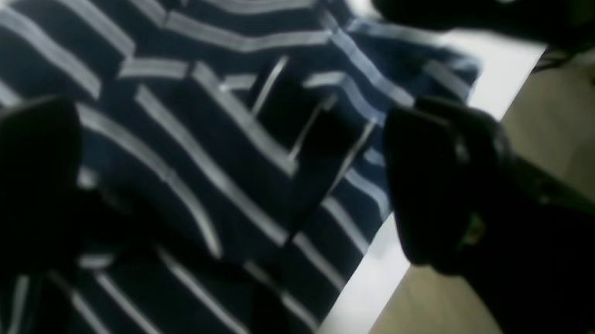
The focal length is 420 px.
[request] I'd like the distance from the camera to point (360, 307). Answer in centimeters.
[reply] Roughly 22.2 centimeters from the viewpoint.
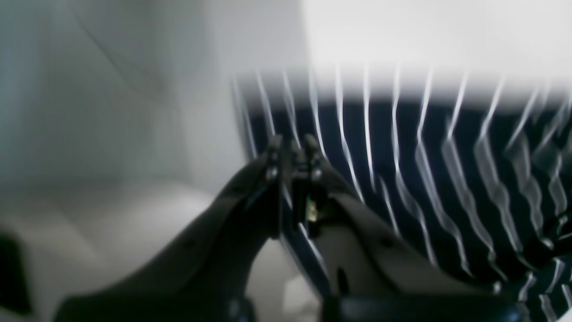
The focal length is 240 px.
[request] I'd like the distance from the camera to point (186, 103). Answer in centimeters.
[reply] Roughly 30.7 centimeters from the viewpoint.
